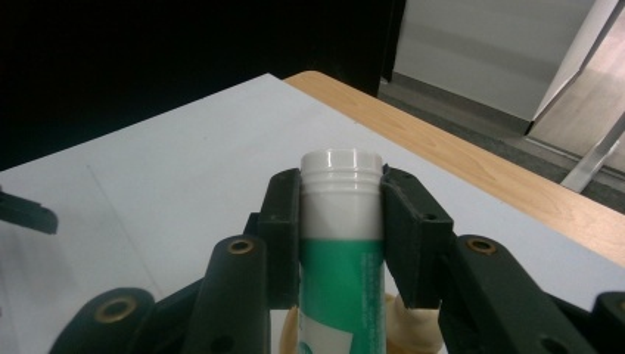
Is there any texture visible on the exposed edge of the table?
Yes, it has a light brown wood-grain look.
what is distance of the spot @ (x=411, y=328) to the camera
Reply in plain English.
14.1 centimeters from the camera.
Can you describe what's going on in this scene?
A black gripper is holding a white and green cylindrical container above a table. The table has a wooden edge and is mostly covered by a white sheet, with something beige partly visible behind the container. Beyond the table are a dark area, a pale panel and some flooring.
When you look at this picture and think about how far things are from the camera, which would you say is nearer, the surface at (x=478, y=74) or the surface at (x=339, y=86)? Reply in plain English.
The surface at (x=339, y=86) is closer.
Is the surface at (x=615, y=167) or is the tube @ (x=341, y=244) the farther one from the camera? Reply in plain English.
It would be the surface at (x=615, y=167).
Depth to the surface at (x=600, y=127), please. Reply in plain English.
Around 155.9 centimeters.
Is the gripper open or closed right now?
Its jaws are closed around an object, one on each side of it.
